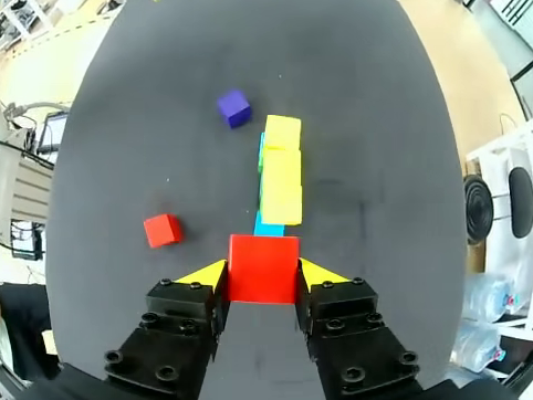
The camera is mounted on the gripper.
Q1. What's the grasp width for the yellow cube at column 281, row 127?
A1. about 2.9 centimeters

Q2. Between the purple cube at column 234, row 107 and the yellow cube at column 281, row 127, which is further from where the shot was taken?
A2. the purple cube

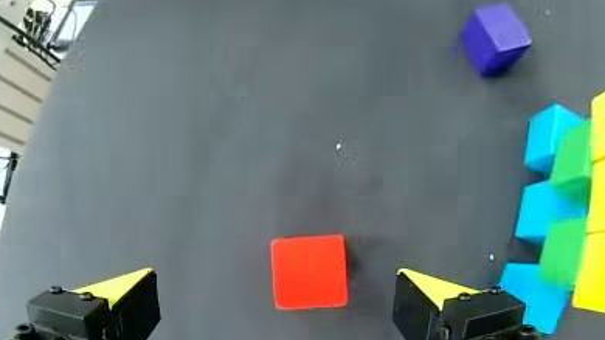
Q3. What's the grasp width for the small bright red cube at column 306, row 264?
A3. about 2.9 centimeters

